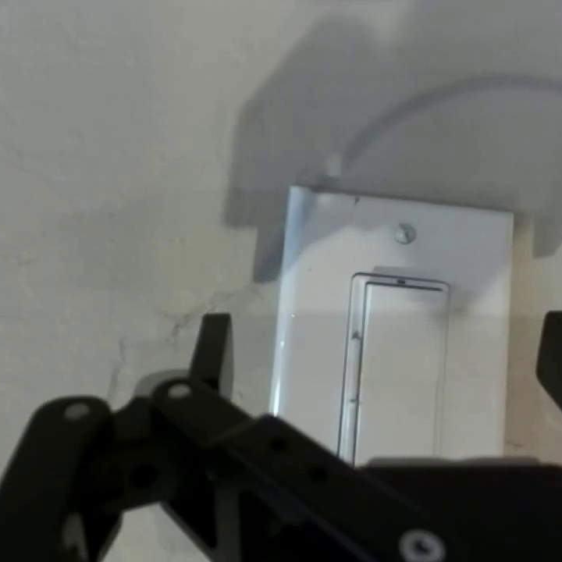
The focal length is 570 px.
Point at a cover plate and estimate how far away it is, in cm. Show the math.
Pixel: (478, 327)
Endpoints: (277, 322), (509, 338)
Span in the image = √((509 − 277)² + (338 − 322)²) = 233 px
Actual span ≈ 7.8 cm
Depth = focal length × actual span ÷ span in the image = 570 × 7.8 ÷ 233 = 19.1 cm
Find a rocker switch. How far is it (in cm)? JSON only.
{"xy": [402, 367], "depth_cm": 18.3}
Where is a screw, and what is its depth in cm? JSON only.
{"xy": [403, 234], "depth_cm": 19.0}
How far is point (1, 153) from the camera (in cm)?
18.8
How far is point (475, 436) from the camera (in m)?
0.19
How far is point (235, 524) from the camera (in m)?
0.10
